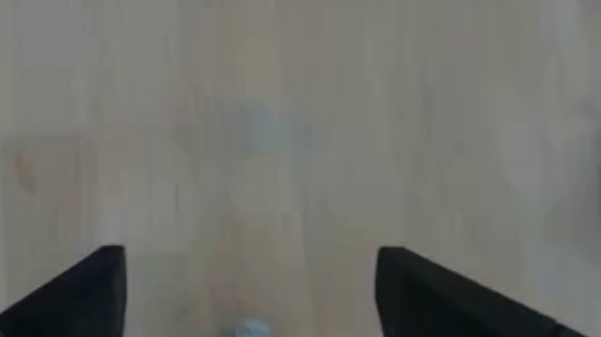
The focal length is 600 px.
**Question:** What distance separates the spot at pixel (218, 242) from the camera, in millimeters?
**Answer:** Around 249 mm.

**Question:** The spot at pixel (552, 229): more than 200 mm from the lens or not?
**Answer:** Yes.

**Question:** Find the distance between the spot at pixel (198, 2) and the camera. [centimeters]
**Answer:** That's 25.9 cm.

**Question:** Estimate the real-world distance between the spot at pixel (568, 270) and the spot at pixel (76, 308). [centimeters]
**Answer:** Approximately 23.4 cm.

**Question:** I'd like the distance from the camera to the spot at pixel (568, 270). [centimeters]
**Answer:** The spot at pixel (568, 270) sits about 26.4 cm away.

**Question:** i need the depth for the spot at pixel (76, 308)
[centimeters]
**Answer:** 7.4 cm or so.

